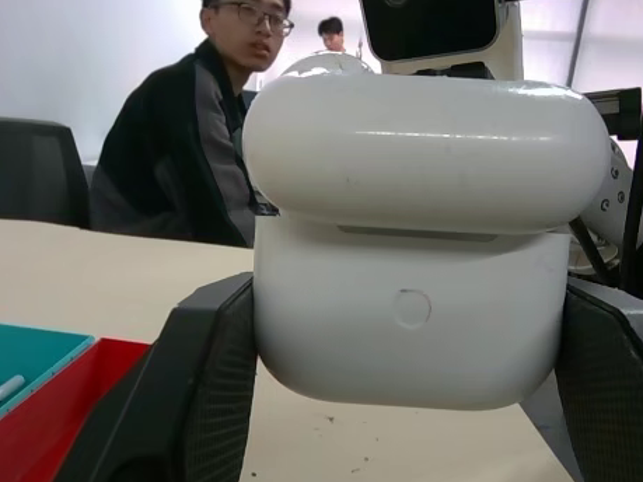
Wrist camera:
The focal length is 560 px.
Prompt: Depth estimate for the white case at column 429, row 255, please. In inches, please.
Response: 3.2

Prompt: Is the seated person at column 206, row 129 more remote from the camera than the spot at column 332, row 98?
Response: Yes

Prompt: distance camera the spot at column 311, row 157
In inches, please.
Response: 3.0

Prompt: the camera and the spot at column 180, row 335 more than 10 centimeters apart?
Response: No

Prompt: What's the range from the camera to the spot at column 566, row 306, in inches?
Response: 3.5

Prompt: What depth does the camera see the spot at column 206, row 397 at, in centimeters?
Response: 6.8

